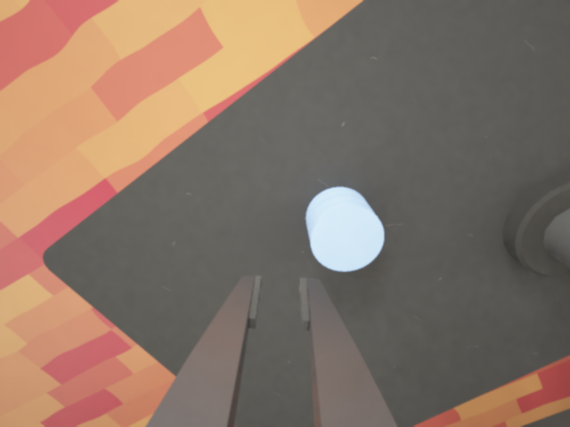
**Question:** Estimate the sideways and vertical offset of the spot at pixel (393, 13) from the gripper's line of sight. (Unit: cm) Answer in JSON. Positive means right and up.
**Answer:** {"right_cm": 7.3, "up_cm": 10.7}

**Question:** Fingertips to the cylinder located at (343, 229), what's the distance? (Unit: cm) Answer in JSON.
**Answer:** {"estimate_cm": 12.8}

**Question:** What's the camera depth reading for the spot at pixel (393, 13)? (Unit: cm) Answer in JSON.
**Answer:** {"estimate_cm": 22.3}

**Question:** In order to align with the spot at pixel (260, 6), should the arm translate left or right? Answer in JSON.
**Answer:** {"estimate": "left"}

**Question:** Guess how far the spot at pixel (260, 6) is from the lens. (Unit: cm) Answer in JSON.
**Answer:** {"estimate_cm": 22.0}

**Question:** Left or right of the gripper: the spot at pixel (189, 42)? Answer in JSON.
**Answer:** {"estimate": "left"}

